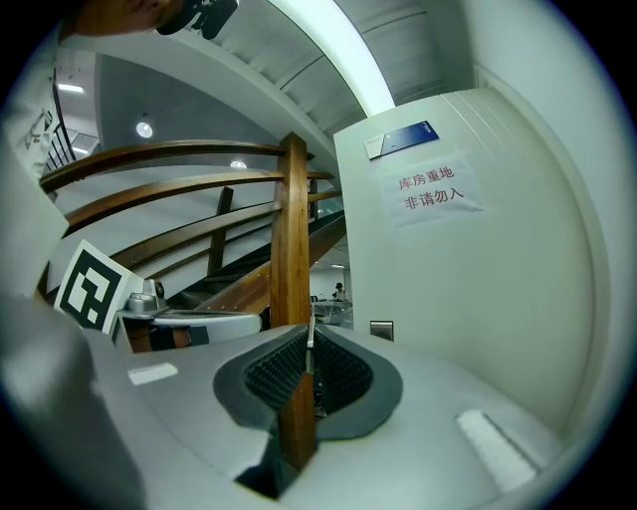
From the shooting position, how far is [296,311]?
67.2 centimetres

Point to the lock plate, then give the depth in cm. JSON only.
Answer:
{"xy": [380, 330], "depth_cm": 41.1}

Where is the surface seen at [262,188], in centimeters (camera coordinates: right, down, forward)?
(-92.2, -105.8, 227.6)

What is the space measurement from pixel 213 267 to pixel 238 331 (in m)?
1.888

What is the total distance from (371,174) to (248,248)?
6.284ft

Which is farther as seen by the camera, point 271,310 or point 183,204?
point 183,204

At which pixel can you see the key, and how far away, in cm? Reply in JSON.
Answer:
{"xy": [311, 337], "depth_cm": 9.8}

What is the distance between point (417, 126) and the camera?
415mm

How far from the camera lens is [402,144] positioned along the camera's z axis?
44.8 cm

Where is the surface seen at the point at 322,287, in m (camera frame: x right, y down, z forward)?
(0.091, 0.696, 3.017)

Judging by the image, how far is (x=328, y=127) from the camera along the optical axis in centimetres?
108.9

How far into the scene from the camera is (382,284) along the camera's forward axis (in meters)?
0.439

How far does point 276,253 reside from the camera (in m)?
0.759

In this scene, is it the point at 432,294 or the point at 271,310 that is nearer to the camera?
the point at 432,294

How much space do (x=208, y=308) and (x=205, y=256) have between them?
1403 millimetres

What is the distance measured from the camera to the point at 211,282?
118.3 centimetres

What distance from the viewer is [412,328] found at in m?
0.366

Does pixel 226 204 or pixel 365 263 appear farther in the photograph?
pixel 226 204

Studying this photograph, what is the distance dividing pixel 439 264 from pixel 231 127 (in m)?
1.650
